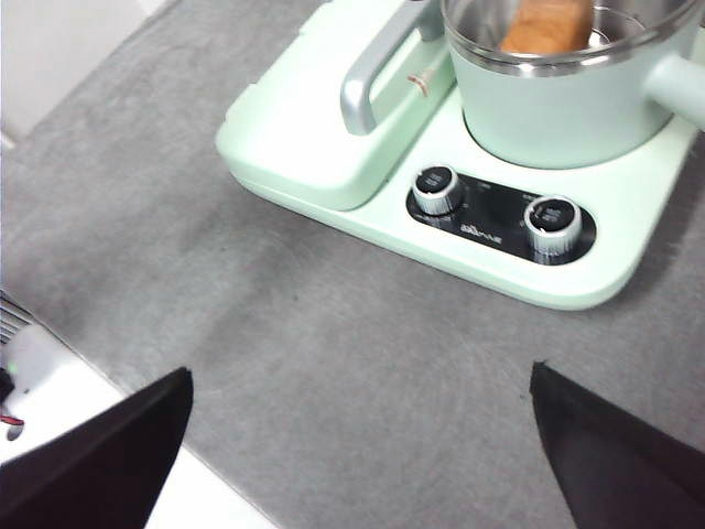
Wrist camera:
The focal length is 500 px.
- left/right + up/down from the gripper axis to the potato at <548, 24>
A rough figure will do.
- right 0.11 metres, up 0.10 metres
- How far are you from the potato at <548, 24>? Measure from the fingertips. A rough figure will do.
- 0.28 metres
